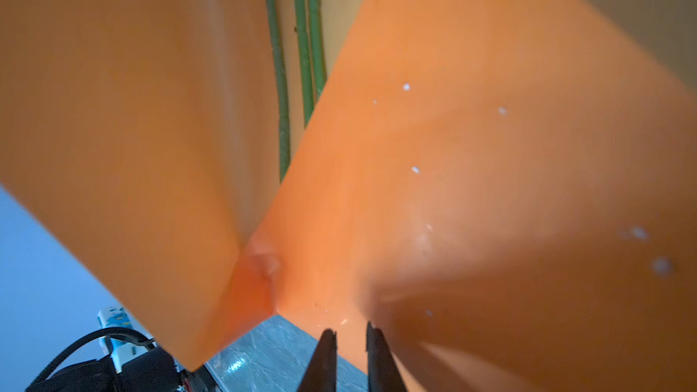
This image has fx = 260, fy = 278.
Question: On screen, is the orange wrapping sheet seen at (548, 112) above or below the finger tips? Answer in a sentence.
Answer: In the picture, the orange wrapping sheet seen at (548, 112) is above the finger tips.

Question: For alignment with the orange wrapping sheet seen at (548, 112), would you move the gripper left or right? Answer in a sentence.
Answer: The orange wrapping sheet seen at (548, 112) is positioned to the gripper's right.

